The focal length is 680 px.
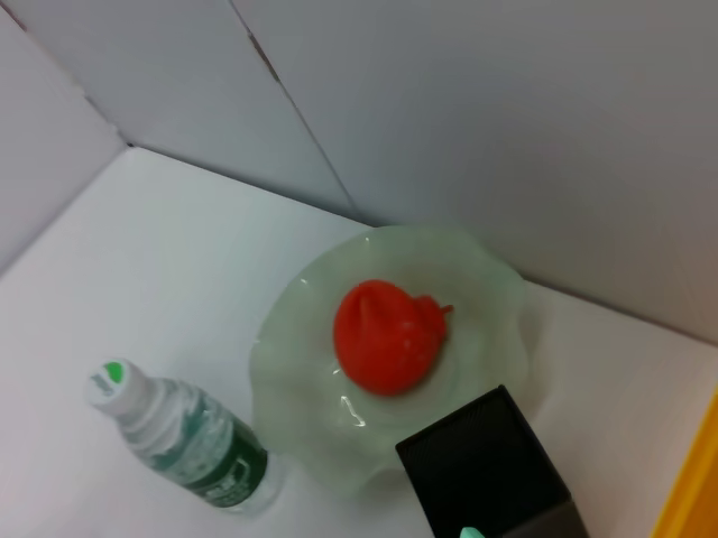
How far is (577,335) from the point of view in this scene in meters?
0.50

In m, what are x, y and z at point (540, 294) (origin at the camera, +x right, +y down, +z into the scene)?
(0.136, 0.018, 0.534)

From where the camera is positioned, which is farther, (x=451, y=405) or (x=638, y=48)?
(x=451, y=405)

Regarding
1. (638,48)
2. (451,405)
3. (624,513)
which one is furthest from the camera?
(451,405)

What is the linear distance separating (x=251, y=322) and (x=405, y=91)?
28.0cm

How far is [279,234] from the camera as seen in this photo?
68.3 cm

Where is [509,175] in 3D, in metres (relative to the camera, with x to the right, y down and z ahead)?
(0.096, -0.064, 0.453)

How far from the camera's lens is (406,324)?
497mm

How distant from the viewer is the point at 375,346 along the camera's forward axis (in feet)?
1.62

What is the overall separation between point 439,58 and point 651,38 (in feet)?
0.42

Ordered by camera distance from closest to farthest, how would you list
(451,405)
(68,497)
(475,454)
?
(475,454)
(451,405)
(68,497)

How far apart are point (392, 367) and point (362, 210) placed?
20.0 cm

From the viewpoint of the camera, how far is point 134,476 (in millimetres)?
576

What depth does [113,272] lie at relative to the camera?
747 mm

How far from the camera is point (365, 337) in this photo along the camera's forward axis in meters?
0.50

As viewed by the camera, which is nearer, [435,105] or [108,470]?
[435,105]

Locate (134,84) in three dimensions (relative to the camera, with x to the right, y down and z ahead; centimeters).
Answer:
(-24.4, -19.6, 72.1)

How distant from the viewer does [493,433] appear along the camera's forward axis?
0.37 metres

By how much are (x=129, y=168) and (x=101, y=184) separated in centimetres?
4.1

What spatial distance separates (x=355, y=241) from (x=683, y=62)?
30.5cm

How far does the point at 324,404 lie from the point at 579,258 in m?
0.22

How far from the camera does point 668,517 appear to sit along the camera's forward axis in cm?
30.6
